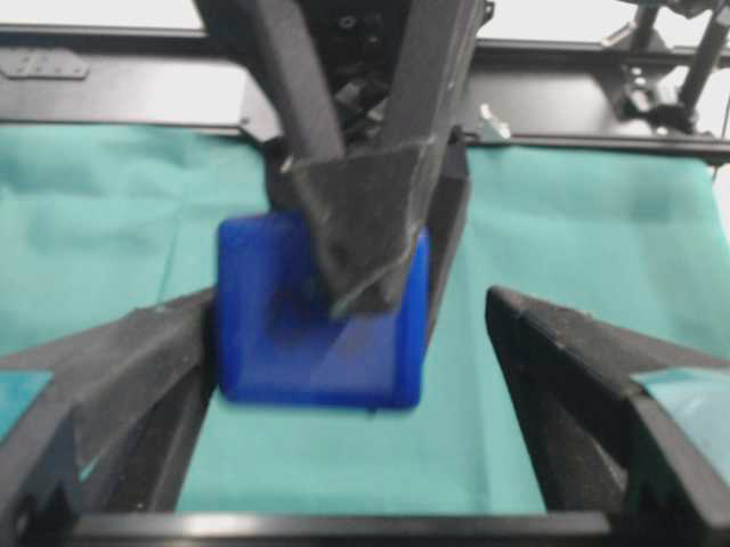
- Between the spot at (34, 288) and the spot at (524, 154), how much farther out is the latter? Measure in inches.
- Around 4.5 inches, I think.
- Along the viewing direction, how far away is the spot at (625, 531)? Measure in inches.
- Somewhere near 3.4 inches.
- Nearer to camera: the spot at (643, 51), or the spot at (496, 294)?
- The spot at (496, 294) is closer.
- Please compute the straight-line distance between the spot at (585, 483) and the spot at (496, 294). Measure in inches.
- Somewhere around 1.8 inches.
